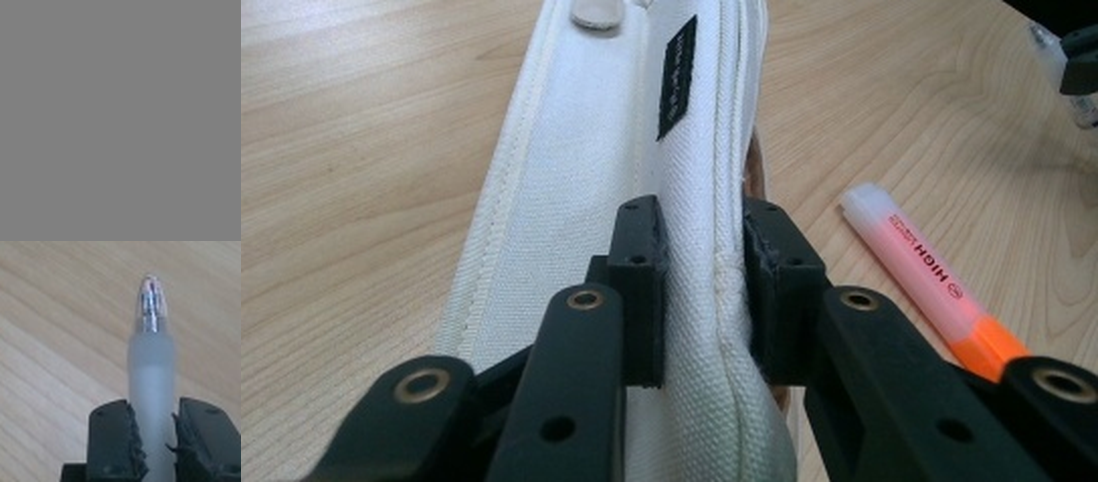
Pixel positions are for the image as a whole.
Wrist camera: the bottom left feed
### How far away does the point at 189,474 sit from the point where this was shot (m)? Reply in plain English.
The distance between the lens and the point at 189,474 is 0.081 m.

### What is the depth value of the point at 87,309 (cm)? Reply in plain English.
The range from the camera to the point at 87,309 is 20.7 cm.

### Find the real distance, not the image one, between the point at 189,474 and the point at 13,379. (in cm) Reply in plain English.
The distance separating the point at 189,474 and the point at 13,379 is roughly 12.1 cm.

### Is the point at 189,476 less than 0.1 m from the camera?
yep

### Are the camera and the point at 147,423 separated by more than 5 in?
nope

